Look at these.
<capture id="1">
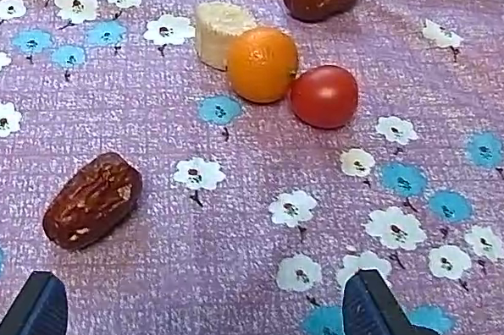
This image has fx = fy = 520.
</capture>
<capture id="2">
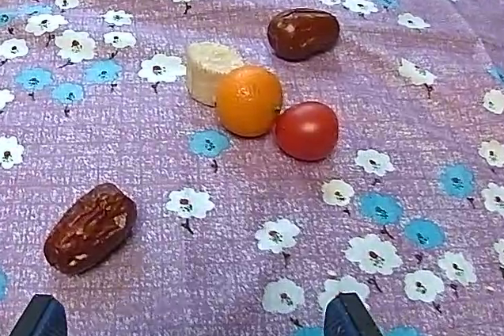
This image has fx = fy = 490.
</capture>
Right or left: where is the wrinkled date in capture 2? Left.
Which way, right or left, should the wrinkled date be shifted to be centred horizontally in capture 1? Right.
